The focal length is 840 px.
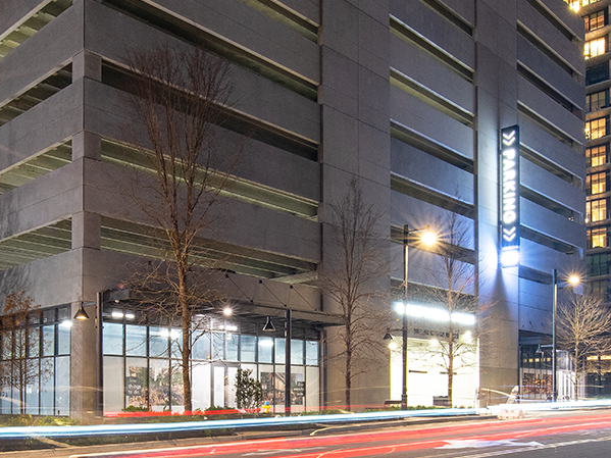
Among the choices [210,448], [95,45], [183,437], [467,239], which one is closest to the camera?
[210,448]

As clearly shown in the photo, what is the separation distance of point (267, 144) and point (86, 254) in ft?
40.3

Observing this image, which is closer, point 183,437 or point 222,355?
point 183,437

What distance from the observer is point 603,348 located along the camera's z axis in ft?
227

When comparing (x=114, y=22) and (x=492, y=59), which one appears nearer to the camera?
(x=114, y=22)

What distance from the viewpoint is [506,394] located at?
53.6 meters

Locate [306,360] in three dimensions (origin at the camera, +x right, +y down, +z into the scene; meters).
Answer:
(0.04, 6.80, 43.25)

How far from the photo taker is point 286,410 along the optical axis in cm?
3077

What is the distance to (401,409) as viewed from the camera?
37.6 metres

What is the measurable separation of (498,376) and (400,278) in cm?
1375

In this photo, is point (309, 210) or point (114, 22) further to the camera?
point (309, 210)

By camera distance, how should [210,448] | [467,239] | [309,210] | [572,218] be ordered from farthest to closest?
[572,218] > [467,239] > [309,210] > [210,448]

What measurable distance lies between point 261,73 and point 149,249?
416 inches

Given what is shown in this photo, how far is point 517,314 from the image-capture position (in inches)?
2388

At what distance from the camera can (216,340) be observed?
38.7 m

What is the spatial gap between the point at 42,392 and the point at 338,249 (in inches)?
643

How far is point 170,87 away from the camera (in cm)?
3132

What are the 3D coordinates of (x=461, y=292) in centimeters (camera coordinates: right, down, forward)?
(957, 389, 5194)

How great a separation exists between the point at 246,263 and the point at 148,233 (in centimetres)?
983

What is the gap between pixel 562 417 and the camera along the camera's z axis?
38.3 m

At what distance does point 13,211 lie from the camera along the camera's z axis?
1447 inches

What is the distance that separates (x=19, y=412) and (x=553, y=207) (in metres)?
48.2

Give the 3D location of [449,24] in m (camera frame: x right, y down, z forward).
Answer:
(9.40, -13.37, 55.35)
